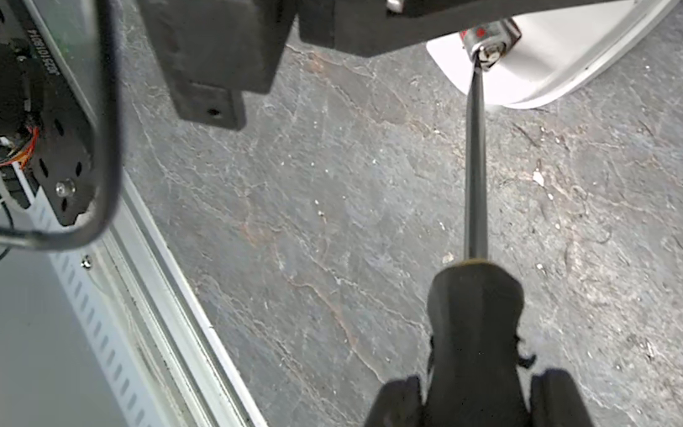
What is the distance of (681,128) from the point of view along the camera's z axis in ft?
0.527

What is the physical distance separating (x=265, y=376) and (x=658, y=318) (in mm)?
218

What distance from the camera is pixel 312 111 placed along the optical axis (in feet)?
0.911

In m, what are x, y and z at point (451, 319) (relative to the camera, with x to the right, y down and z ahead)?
(0.019, 0.016, 0.095)

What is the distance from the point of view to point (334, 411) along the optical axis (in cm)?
30.6

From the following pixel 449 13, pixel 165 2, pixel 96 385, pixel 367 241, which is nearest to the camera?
pixel 165 2

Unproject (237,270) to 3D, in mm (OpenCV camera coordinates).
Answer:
(-53, 26, 341)

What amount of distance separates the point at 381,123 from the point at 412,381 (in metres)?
0.166

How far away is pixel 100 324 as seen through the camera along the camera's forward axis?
0.459 metres

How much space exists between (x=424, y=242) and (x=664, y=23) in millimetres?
129

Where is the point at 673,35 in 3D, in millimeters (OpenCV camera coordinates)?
(105, -51, 156)

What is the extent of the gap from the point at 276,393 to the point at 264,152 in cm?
12.0

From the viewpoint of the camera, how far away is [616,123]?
17.5 centimetres

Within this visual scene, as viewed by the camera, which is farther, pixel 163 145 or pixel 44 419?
pixel 44 419

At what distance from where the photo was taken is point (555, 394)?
86 millimetres

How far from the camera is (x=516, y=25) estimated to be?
16.1cm

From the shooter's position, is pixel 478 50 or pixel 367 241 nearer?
pixel 478 50

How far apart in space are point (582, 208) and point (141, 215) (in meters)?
0.296

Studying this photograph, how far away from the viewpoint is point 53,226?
48.6 cm

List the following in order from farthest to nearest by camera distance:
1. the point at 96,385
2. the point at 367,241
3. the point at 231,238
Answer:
1. the point at 96,385
2. the point at 231,238
3. the point at 367,241

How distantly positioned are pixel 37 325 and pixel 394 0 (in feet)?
1.602

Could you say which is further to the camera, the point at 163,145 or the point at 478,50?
the point at 163,145

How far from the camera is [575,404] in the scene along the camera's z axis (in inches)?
3.31
